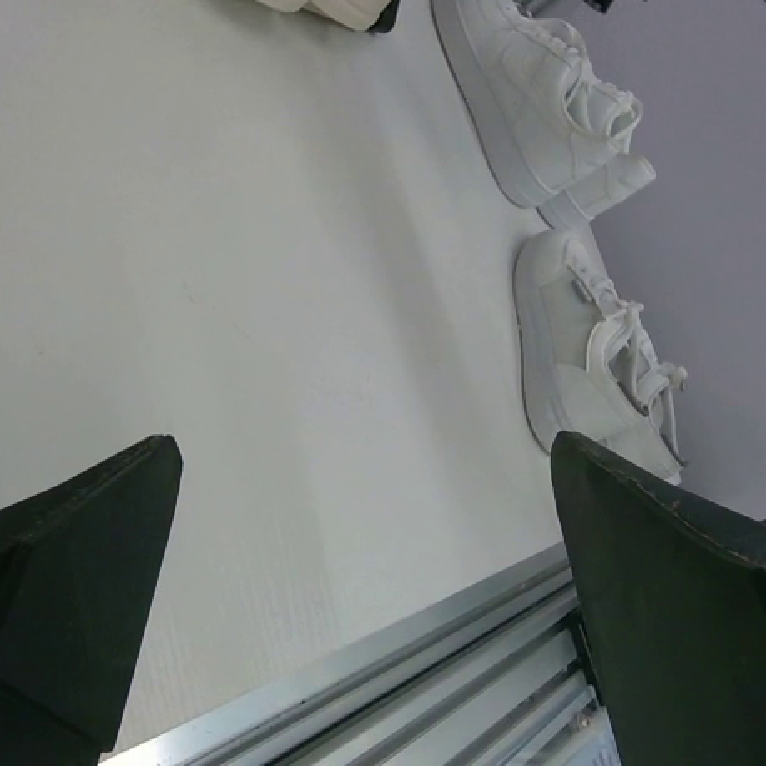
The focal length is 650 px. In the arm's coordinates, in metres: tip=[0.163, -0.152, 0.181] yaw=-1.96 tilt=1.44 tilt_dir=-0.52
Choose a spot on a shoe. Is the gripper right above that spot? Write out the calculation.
Shoe: pixel (596, 381)
Spot straight below the gripper: (67, 566)
Gap right in the image ~ 0.359 m
Gap up in the image ~ 0.189 m
Image right, in the arm's axes = (cos(yaw), sin(yaw)) = (cos(-1.96), sin(-1.96)) = (-0.379, -0.925)
Image up, in the arm's axes = (-sin(yaw), cos(yaw)) = (0.925, -0.379)
Move = gap right * image right + gap up * image up = 0.359 * (-0.379, -0.925) + 0.189 * (0.925, -0.379) = (0.039, -0.404) m
Goal = tip + move = (0.163, -0.152) + (0.039, -0.404) = (0.202, -0.556) m
Distance to move = sqrt(0.039**2 + (-0.404)**2) = 0.406 m
Lined up (within 0.02 m)? 0.406 >= 0.02, so no
